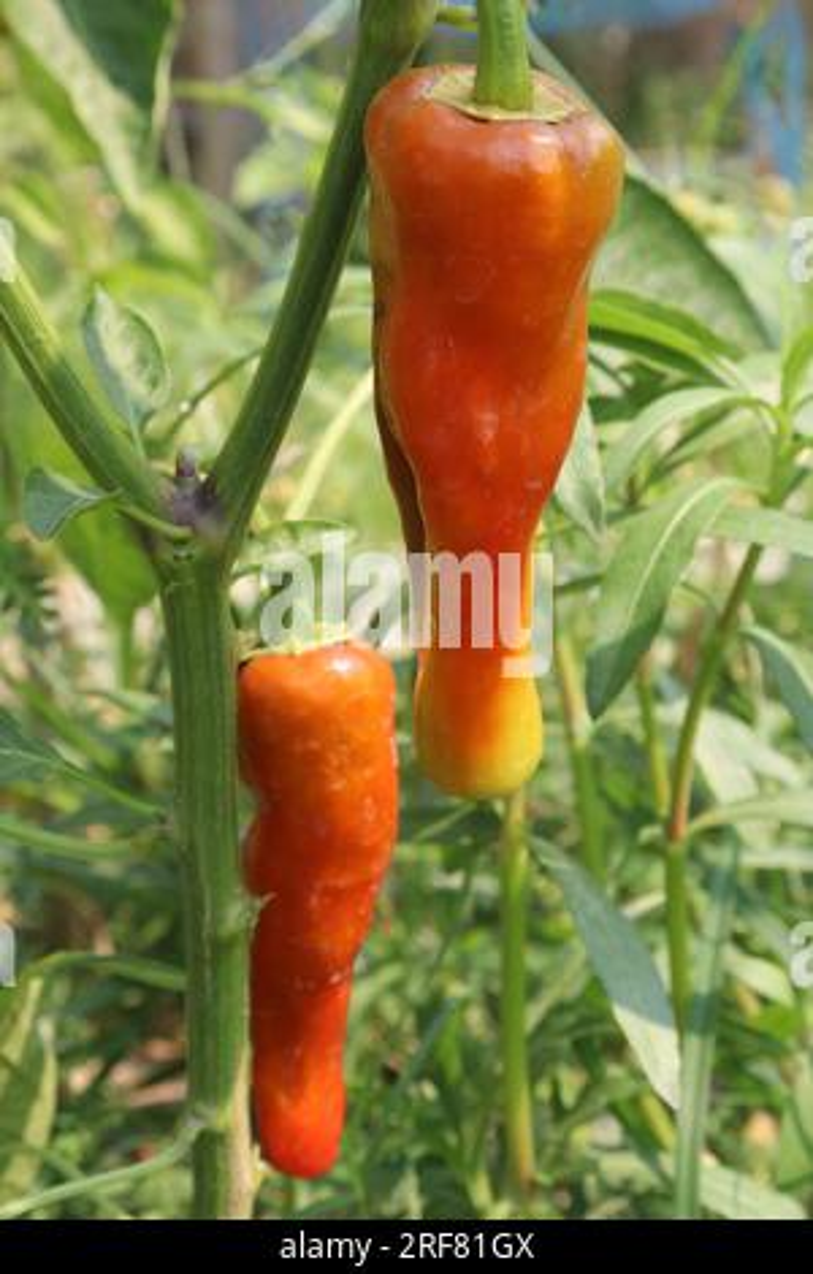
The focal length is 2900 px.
the orange chili pepper at (481, 367) len (cm) = 9
which farther the orange chili pepper at (481, 367) or the green leaf at (703, 1042) = green leaf
camera range to the thick green stem at (212, 885) (cm) = 41
